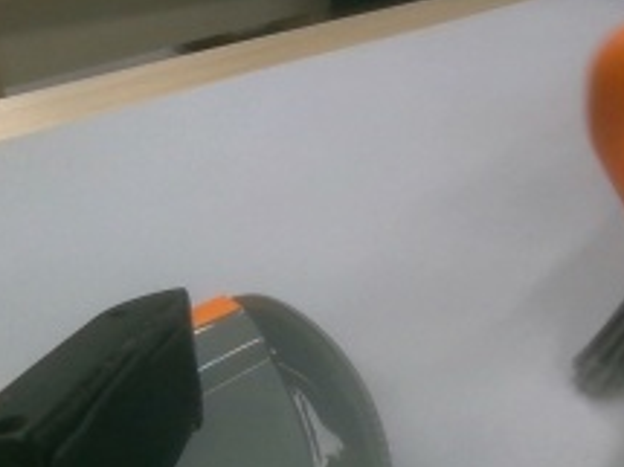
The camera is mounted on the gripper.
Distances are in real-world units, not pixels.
Determine the distance from pixel (404, 378) to pixel (21, 259).
Answer: About 16.8 cm.
depth check: pixel (21, 259) vs pixel (404, 378), which is farther
Answer: Pixel (21, 259).
Pixel (457, 227) or pixel (233, 120), farther from camera?
Answer: Pixel (233, 120).
At what distance from the camera does pixel (175, 152) appear?
Answer: About 35.4 cm.
